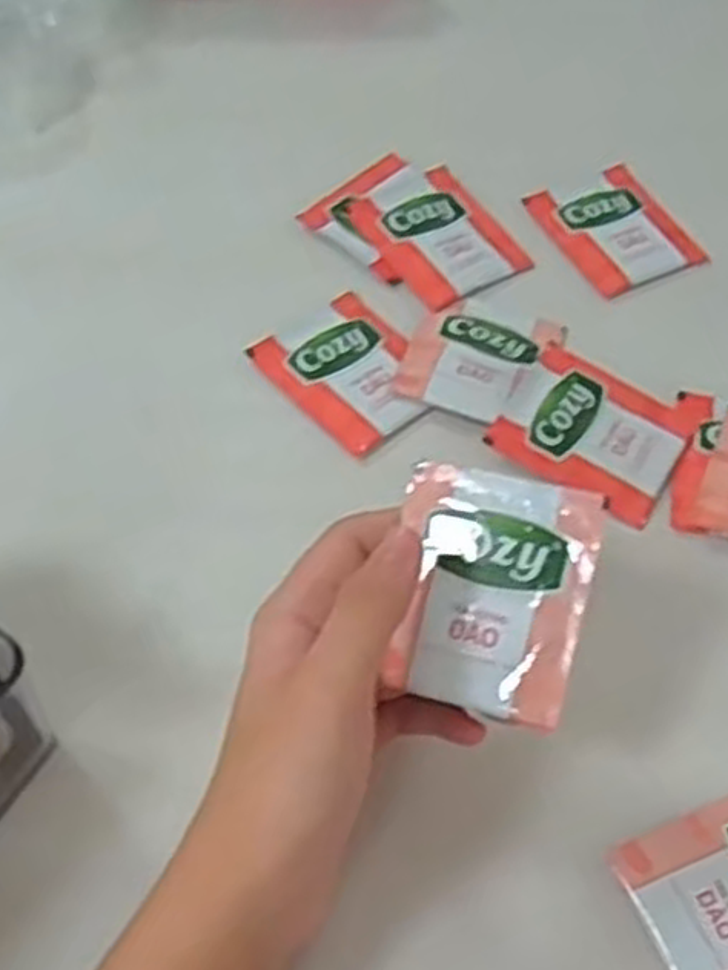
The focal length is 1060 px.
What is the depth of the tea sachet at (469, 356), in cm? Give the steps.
Edge pixels: (394, 388), (563, 329)
Actual span ≈ 8.2 cm
Apparent span = √((563 − 394)² + (388 − 329)²) = 179 px
Depth = focal length × actual span / apparent span = 1060 × 8.2 / 179 = 48.6 cm
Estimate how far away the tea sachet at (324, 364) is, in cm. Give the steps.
Edge pixels: (264, 336), (382, 444)
Actual span ≈ 7.2 cm
Apparent span = √((382 − 264)² + (444 − 336)²) = 160 px
Depth = focal length × actual span / apparent span = 1060 × 7.2 / 160 = 47.7 cm
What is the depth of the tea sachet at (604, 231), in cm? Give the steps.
Edge pixels: (523, 198), (708, 260)
Actual span ≈ 10.0 cm
Apparent span = √((708 − 523)² + (260 − 198)²) = 195 px
Depth = focal length × actual span / apparent span = 1060 × 10.0 / 195 = 54.4 cm
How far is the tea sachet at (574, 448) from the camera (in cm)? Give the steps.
Edge pixels: (513, 391), (670, 476)
Actual span ≈ 7.8 cm
Apparent span = √((670 − 513)² + (476 − 391)²) = 179 px
Depth = focal length × actual span / apparent span = 1060 × 7.8 / 179 = 46.2 cm
